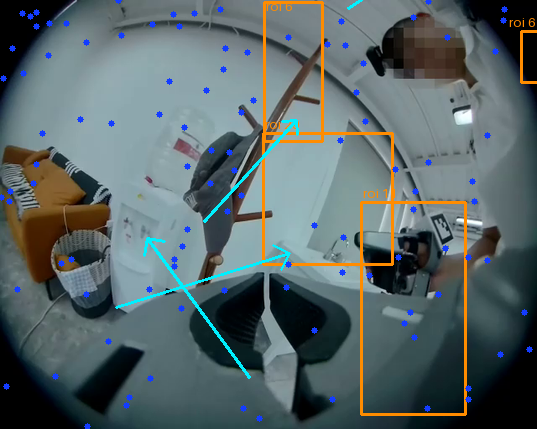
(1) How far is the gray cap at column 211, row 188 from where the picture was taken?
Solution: 21.1 cm
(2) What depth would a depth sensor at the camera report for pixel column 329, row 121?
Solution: 105.7 cm
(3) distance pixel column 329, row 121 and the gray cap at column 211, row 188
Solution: 143.4 cm
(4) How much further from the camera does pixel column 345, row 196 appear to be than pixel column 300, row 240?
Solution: 28.1 cm
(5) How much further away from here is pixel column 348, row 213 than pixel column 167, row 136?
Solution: 91.6 cm
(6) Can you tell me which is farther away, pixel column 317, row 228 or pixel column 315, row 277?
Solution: Pixel column 317, row 228
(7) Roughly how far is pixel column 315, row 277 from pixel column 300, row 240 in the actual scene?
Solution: 49.2 cm
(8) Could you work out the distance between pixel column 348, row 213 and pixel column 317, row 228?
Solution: 51.7 cm
